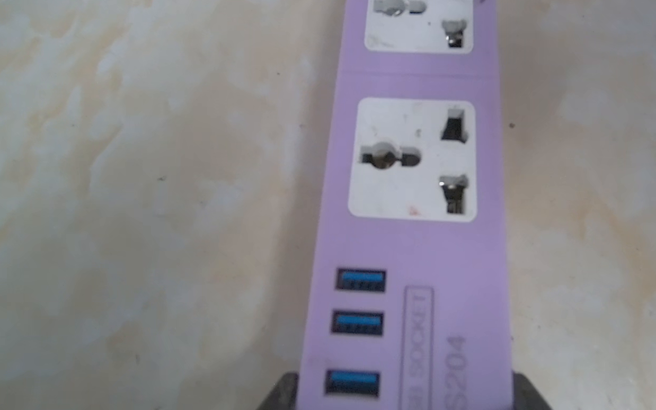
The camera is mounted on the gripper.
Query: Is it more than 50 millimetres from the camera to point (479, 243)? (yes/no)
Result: yes
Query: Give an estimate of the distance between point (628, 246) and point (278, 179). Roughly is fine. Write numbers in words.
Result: one hundred sixteen millimetres
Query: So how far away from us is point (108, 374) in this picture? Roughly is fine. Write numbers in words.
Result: one hundred eighteen millimetres
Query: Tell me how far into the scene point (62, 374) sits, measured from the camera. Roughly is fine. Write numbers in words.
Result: one hundred twenty millimetres
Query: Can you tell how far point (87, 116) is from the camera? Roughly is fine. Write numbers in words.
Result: one hundred forty millimetres
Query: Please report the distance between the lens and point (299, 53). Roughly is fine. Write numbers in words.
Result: one hundred thirty-four millimetres
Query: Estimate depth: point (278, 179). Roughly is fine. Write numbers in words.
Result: one hundred twenty-four millimetres
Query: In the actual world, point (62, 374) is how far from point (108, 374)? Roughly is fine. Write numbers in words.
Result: thirteen millimetres
